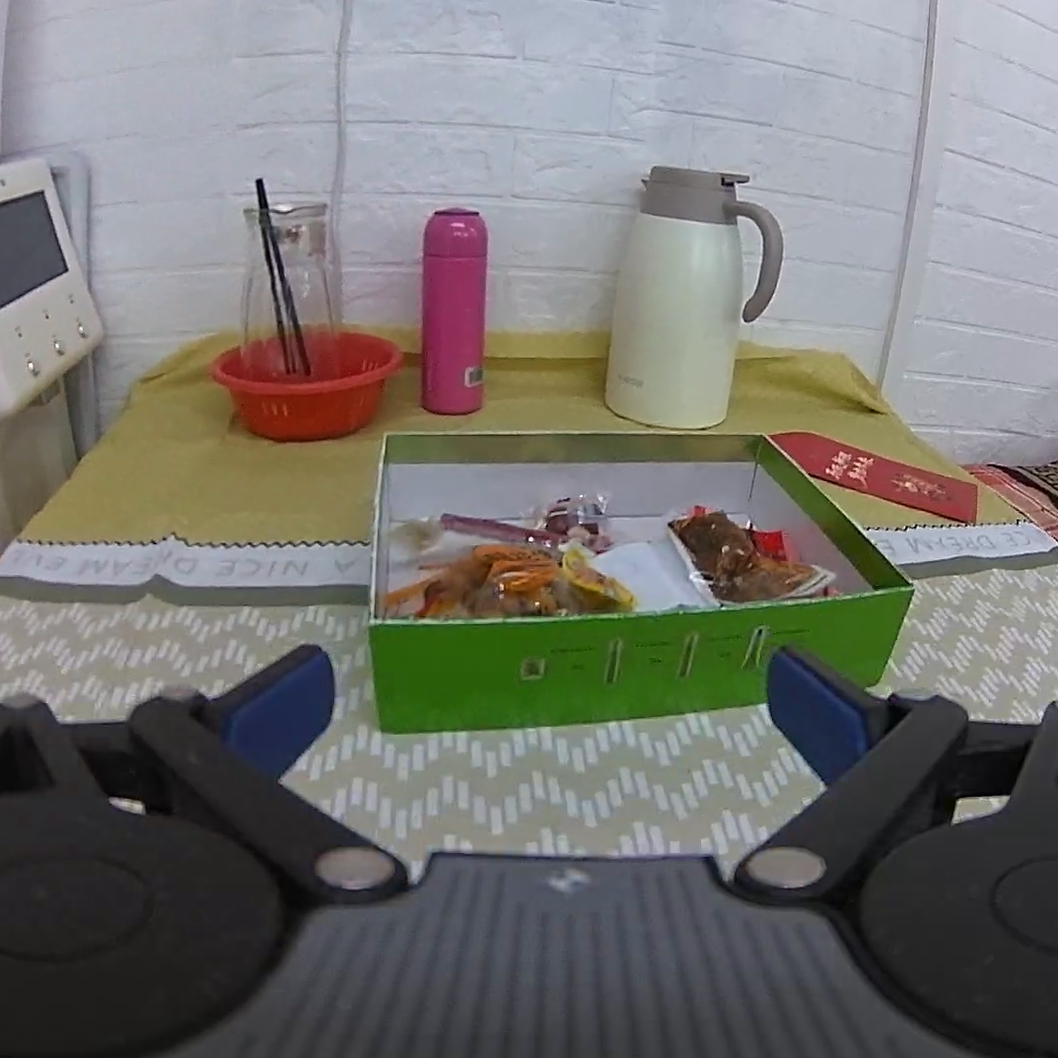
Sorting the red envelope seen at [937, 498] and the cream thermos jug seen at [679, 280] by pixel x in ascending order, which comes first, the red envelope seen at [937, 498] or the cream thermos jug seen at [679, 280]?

the cream thermos jug

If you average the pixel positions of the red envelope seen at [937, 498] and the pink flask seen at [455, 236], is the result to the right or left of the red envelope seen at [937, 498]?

left

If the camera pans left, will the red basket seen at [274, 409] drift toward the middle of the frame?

yes

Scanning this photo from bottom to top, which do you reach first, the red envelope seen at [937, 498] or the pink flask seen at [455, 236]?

the red envelope

